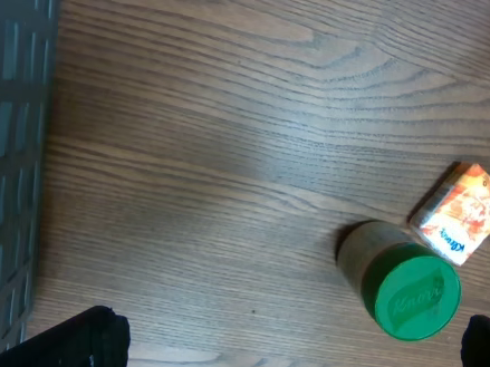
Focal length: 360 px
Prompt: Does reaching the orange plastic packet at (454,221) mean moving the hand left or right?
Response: right

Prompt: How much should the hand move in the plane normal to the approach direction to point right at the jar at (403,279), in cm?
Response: Move the gripper 7.6 centimetres right and 8.2 centimetres down.

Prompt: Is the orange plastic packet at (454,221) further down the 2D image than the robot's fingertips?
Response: No.

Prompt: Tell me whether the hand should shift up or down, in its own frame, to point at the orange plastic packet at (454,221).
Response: It's down.

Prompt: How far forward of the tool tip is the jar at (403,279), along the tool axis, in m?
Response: About 0.126 metres along the axis.

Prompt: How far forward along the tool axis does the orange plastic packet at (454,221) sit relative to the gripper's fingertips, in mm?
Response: Approximately 198 millimetres.

